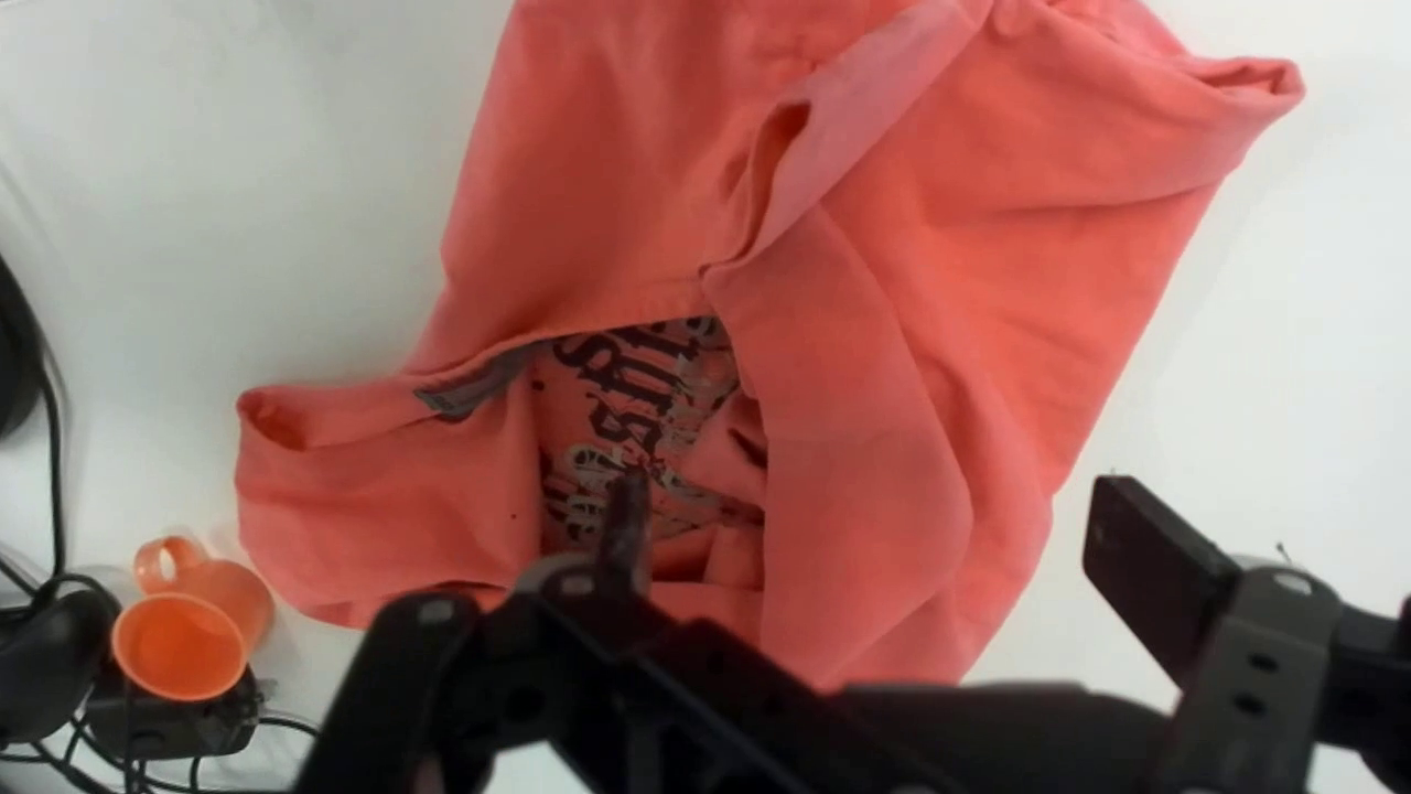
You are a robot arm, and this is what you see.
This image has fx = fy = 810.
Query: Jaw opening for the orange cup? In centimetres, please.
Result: 5.5
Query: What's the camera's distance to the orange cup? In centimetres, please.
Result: 40.1
